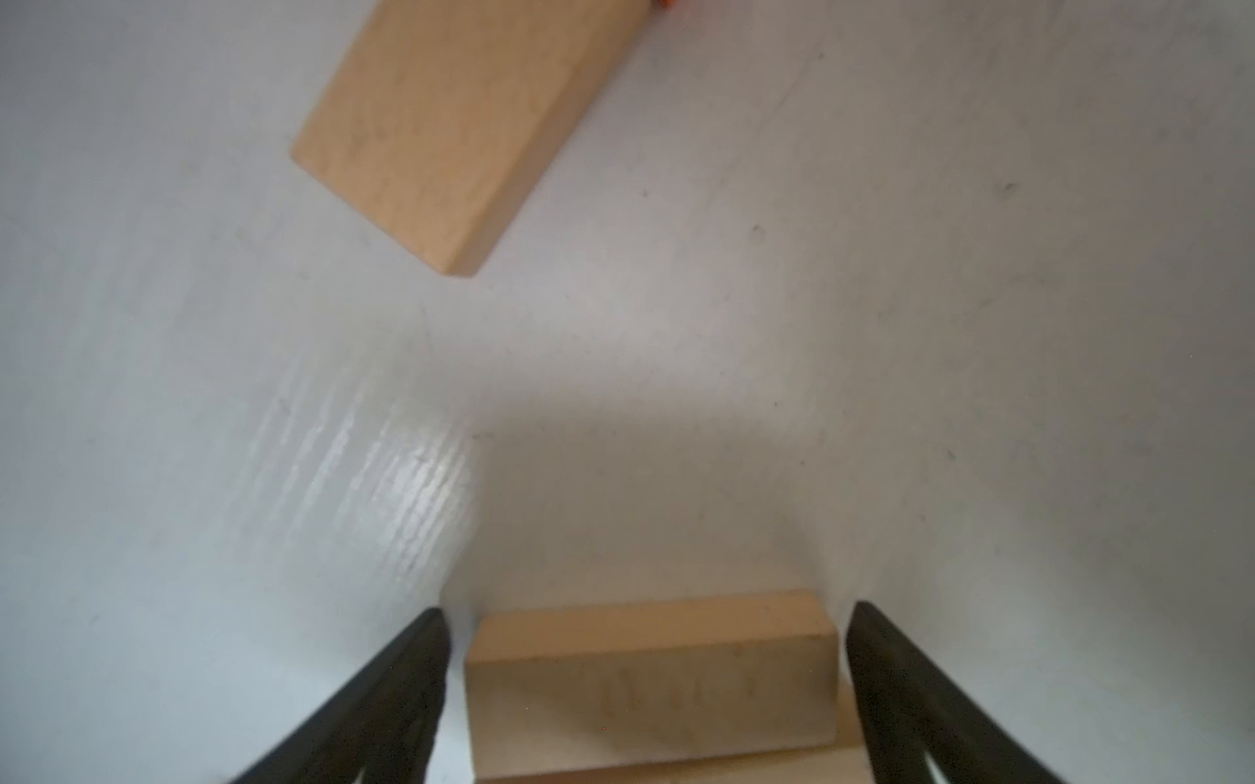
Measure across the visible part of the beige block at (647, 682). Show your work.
Physical size ≈ 7.2 cm
Opposite edges: (468, 699), (839, 664)
Size in the image = √((839 - 468)² + (699 - 664)²) = 373 px
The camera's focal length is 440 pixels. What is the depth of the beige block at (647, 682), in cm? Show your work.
Depth = focal length · physical size / size in the image = 440 · 7.2 / 373 = 8.5 cm
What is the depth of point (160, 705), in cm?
9.4
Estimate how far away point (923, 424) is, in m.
0.102
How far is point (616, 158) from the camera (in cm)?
8.6
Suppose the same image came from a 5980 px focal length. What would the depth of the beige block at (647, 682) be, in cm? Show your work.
Depth = focal length · physical size / size in the image = 5980 · 7.2 / 373 = 115.4 cm
